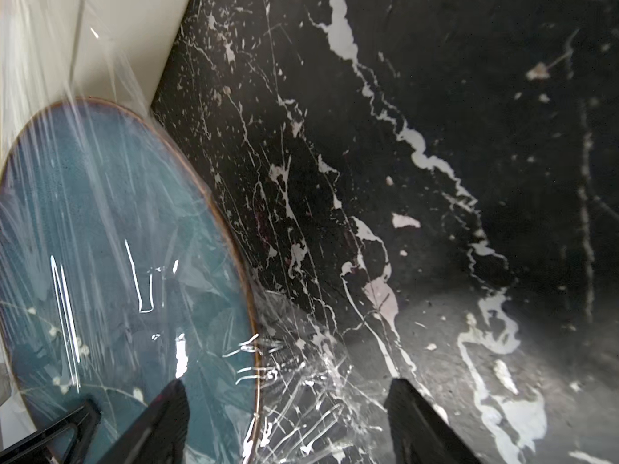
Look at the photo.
**Which is the more faraway one, the surface at (x=189, y=406) or the surface at (x=318, y=433)?**
the surface at (x=318, y=433)

**how about the surface at (x=14, y=187), is it farther than 100 mm from the camera
Return a boolean.**
true

**How far from the surface at (x=318, y=433) is the surface at (x=266, y=286) (millimeters)?**
87 mm

**Give me the range from the camera to the surface at (x=266, y=286). In millimeters, please.**
184 mm

**How far is the surface at (x=442, y=240) from where the picture was taken (millimeters)?**
120 mm

**is the surface at (x=528, y=341) closer than 77 mm to the camera
Return a boolean.**
false

